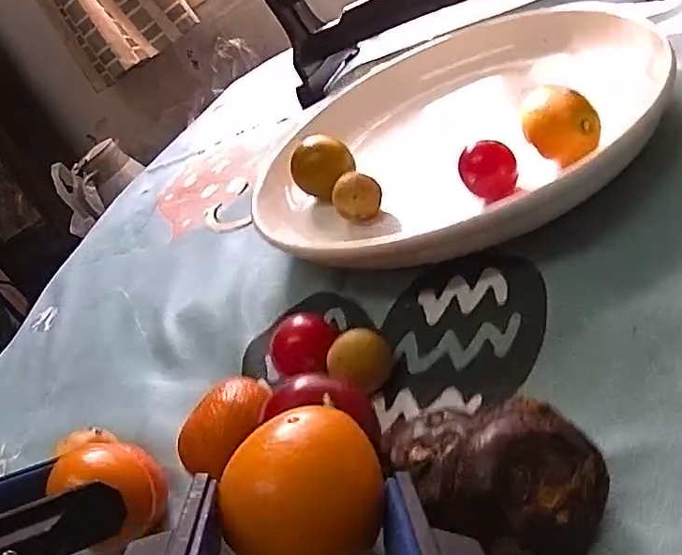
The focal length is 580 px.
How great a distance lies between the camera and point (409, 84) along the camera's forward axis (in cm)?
40.9

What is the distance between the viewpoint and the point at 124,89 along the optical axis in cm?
146.7

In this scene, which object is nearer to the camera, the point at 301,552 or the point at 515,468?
the point at 301,552

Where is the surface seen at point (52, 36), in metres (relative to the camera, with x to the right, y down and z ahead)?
(-0.798, -0.711, 1.393)

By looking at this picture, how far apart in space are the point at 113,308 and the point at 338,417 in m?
0.341

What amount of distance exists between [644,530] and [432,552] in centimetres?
7.9

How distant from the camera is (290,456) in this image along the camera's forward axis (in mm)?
107

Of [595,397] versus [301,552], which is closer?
[301,552]

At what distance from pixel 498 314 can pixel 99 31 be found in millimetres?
1184

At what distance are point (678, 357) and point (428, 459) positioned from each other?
85mm

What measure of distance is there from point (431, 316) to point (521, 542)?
4.84 inches

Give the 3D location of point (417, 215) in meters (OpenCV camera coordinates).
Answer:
(0.039, -0.032, 0.290)

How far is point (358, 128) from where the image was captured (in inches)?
15.94

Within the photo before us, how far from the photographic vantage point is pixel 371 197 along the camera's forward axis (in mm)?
297

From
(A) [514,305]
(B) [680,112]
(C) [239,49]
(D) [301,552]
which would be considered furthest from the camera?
(C) [239,49]

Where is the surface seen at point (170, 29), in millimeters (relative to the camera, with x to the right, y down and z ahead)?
(-379, -580, 1203)

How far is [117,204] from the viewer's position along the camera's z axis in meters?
0.608

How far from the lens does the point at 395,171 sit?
0.340 m

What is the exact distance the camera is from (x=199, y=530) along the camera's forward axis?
0.093 metres

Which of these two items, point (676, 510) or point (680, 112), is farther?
point (680, 112)

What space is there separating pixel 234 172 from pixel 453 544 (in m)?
0.439

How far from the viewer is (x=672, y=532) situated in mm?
120

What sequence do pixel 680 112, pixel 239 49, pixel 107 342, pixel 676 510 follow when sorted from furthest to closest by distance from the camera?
pixel 239 49, pixel 107 342, pixel 680 112, pixel 676 510
